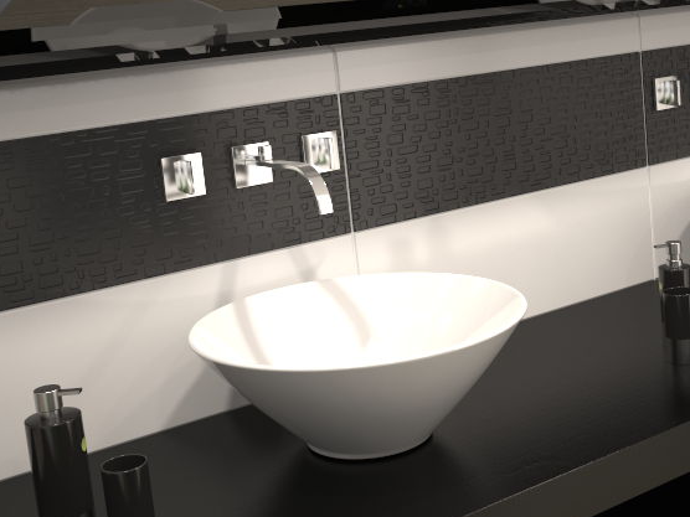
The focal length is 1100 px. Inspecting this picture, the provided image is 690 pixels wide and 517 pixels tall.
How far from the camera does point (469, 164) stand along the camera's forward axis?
2.33 m

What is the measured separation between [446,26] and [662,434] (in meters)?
0.84

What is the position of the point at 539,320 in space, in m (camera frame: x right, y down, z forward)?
(0.43, 0.14, 2.44)

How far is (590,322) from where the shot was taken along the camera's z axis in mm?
2385

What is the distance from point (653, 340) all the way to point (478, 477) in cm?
71

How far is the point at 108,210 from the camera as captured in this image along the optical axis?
6.25ft

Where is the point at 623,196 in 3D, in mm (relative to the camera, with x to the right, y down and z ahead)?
(662, -147, 2593)

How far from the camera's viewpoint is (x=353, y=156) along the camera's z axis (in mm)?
2165

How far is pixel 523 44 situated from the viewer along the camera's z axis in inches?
93.2

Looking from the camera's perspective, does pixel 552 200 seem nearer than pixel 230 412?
No

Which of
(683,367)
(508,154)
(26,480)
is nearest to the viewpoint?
(26,480)

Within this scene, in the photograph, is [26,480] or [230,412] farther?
[230,412]

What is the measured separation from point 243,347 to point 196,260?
0.19 meters

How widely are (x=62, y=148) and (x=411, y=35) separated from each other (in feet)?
2.22

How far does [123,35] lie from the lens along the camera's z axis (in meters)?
1.67

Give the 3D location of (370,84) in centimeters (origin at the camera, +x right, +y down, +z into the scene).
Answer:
(5, -34, 217)

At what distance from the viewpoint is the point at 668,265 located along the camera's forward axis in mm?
2139

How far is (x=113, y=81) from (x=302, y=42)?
0.33 metres

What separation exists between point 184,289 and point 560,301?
939 millimetres

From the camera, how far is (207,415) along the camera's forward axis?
206 cm

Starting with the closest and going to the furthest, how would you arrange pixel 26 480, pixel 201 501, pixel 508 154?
pixel 201 501 → pixel 26 480 → pixel 508 154

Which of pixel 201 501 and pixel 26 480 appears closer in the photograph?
pixel 201 501

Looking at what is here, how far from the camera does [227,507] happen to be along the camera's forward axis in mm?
1666
